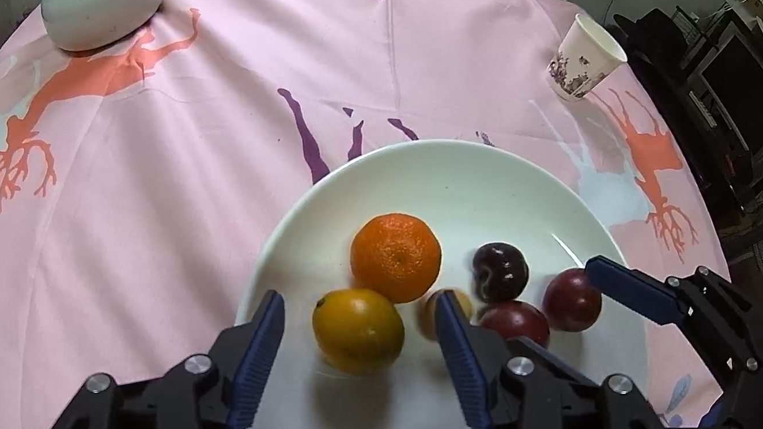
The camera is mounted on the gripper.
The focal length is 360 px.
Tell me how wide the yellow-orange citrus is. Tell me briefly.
That'd be about 37mm.
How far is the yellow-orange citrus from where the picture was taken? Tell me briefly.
About 136mm from the camera.
